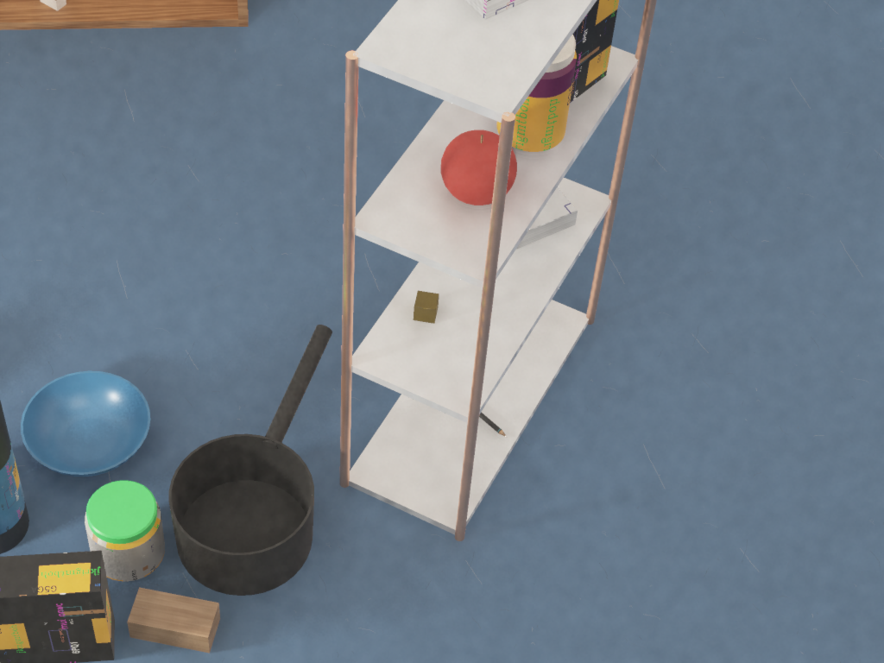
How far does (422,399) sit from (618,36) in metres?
0.985

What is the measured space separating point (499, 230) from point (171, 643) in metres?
0.671

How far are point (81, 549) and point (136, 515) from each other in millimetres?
123

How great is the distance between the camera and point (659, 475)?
2171mm

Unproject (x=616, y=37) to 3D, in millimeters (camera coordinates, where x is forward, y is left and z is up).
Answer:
(2693, -275, 462)

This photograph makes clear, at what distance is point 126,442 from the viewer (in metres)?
2.149

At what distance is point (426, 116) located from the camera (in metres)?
2.558

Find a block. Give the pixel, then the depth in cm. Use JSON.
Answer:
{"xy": [173, 620], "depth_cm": 196.3}

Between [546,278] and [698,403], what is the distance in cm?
33.2

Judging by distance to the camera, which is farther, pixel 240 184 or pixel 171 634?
pixel 240 184

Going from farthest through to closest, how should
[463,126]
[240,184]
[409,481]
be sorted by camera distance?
1. [240,184]
2. [409,481]
3. [463,126]

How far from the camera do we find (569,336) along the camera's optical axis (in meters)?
2.292

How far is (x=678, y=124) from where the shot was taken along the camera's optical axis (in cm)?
257.6

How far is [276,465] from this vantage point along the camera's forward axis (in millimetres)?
2091

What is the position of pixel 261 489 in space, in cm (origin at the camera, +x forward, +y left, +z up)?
(212.1, 22.4, -19.5)

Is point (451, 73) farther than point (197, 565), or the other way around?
point (197, 565)

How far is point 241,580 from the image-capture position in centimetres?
200.1

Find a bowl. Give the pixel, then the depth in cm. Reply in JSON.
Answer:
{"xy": [85, 423], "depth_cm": 216.8}

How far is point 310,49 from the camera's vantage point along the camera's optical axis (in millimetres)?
2637
